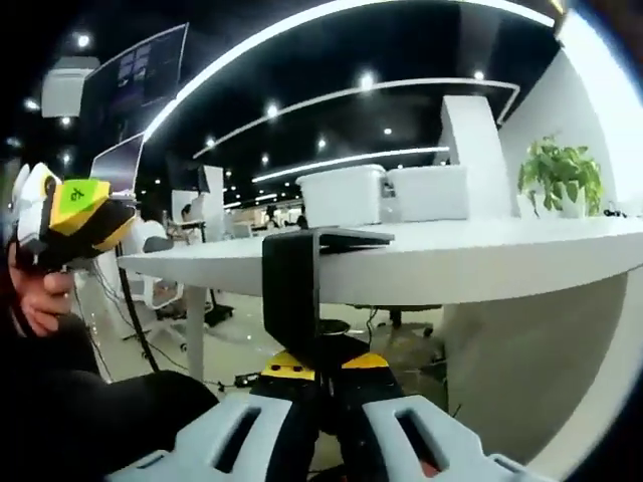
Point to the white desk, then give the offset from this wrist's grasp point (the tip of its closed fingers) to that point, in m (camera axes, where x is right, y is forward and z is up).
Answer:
(482, 263), offset (0.050, -0.058, 0.047)

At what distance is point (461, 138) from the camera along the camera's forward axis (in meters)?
2.365

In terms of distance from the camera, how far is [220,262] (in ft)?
0.420

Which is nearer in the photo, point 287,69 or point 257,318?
point 257,318

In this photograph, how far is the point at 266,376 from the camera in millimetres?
72

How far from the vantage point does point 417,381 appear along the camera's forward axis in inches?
31.76

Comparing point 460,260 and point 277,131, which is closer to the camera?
point 460,260

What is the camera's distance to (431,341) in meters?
1.123

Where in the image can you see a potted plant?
(561, 173)

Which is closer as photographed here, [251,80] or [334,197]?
[334,197]

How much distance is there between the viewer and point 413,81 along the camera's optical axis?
86.88 inches

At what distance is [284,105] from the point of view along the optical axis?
2.910m

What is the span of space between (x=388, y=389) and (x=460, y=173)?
0.954 metres

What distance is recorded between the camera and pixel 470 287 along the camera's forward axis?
0.072 metres

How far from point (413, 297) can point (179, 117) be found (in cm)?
413.0

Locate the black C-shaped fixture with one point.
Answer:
(290, 291)

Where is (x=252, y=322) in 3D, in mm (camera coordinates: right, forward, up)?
(-689, 1676, -707)

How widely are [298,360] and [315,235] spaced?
2.20 inches

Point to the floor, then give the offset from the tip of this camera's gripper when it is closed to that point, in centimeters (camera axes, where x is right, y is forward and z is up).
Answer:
[229, 345], offset (-74.0, 113.5, -68.8)

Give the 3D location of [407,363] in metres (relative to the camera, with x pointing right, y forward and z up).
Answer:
(0.417, 0.969, -0.660)

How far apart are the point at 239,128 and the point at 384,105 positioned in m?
2.648
